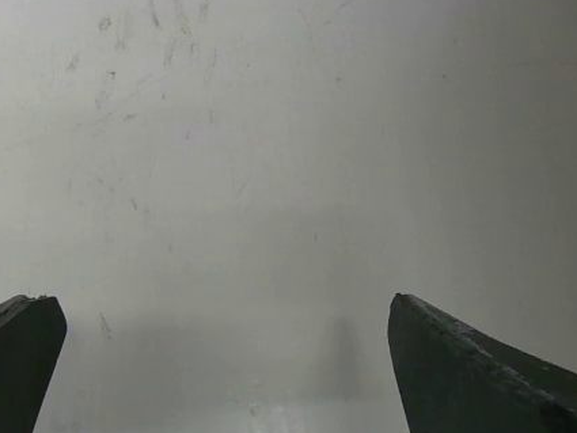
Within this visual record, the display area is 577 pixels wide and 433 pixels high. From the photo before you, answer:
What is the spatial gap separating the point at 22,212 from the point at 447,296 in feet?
0.466

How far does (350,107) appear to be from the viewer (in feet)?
0.701

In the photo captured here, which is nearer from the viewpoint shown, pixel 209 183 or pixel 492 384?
pixel 492 384

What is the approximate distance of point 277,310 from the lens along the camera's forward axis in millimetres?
187

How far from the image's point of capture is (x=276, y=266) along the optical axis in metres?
0.192

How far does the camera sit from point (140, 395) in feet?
0.571

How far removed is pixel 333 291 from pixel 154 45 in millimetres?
111

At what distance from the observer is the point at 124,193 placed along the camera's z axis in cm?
19.5

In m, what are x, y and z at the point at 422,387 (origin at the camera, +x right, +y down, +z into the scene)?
(0.028, 0.036, 0.128)

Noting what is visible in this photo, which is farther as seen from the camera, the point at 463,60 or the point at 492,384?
the point at 463,60

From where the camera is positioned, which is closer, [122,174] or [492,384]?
[492,384]

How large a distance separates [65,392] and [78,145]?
83 millimetres

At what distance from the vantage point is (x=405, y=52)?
22.3cm

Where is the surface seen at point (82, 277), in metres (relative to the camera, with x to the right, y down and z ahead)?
(-0.067, 0.020, 0.184)

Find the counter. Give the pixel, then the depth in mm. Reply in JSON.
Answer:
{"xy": [48, 110], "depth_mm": 203}

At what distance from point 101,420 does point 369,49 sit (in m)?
0.158

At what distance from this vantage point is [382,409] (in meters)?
0.180

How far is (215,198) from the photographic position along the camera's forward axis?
0.197 m
